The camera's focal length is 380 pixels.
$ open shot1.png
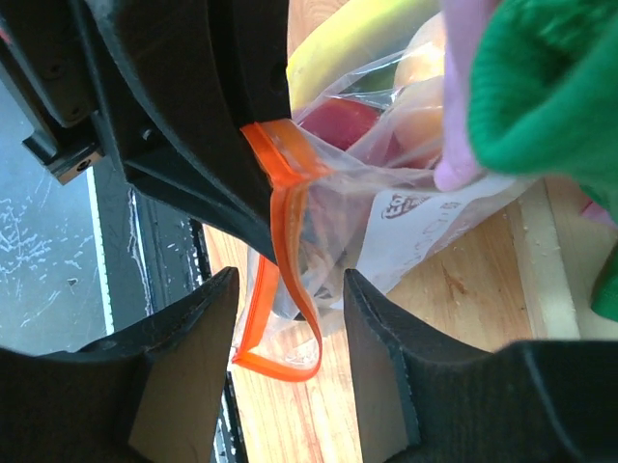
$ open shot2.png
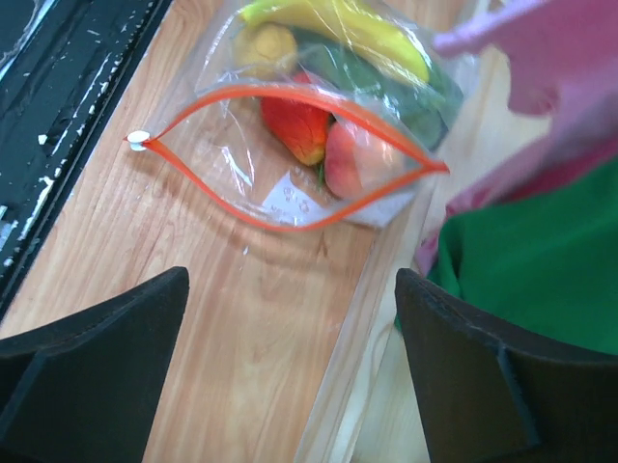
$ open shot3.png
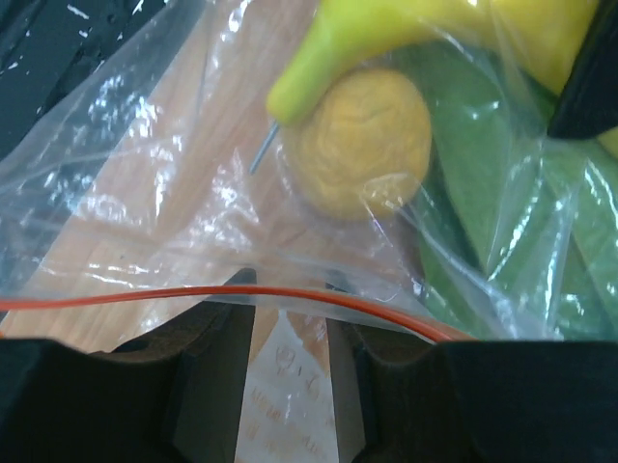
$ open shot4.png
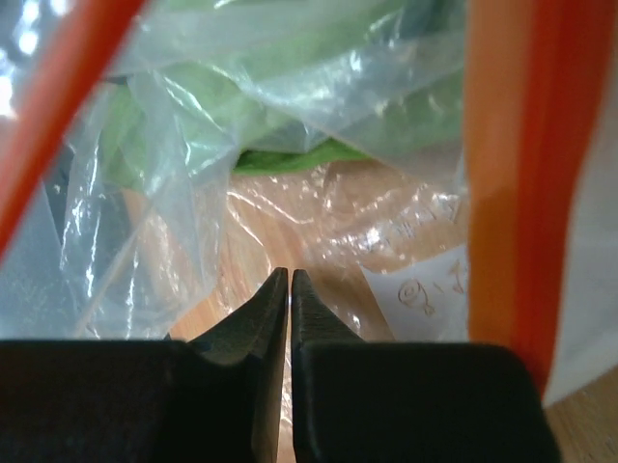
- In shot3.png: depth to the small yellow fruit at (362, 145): 14 cm
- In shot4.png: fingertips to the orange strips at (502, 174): 8 cm
